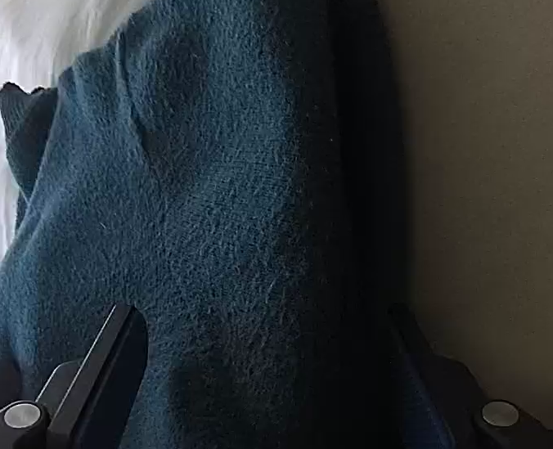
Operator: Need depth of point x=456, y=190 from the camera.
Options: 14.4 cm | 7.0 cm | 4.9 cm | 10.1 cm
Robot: 14.4 cm
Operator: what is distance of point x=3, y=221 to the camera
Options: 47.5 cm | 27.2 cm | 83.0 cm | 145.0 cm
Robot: 47.5 cm
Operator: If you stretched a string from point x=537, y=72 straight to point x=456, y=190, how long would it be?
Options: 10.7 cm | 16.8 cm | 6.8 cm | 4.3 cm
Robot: 4.3 cm
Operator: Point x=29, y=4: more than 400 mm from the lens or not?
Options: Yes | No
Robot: Yes
